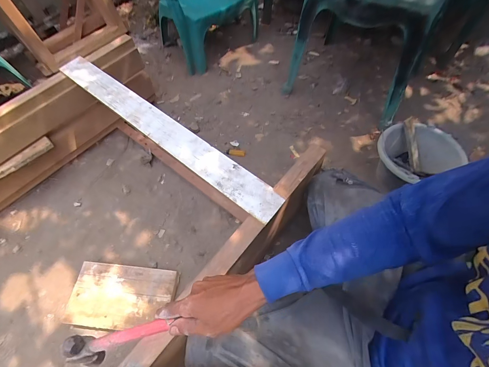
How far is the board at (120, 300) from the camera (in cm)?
76.5
